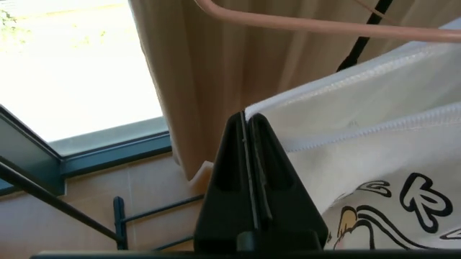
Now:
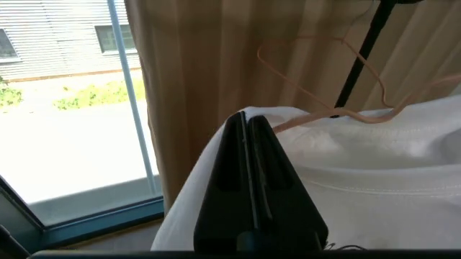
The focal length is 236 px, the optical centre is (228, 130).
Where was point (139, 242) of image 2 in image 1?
[151, 174]
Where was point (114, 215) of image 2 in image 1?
[126, 148]
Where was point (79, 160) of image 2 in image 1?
[82, 91]
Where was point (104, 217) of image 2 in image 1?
[116, 149]
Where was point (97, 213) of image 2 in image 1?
[109, 145]
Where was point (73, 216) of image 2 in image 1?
[87, 147]
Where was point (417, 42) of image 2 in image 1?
out of view
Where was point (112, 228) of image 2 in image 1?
[124, 160]
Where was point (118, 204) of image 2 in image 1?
[129, 137]
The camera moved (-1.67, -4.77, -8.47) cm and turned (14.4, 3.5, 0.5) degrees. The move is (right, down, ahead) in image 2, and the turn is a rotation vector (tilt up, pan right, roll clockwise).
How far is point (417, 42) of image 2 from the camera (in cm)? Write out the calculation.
Same point in image 1: out of view, so can't triangulate
Estimated depth: about 59.9 cm
